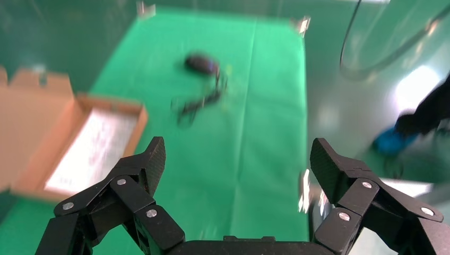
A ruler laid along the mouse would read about 9.5 cm.
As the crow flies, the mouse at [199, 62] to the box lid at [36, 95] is 40.0 cm.
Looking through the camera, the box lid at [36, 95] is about 54.0 cm away.
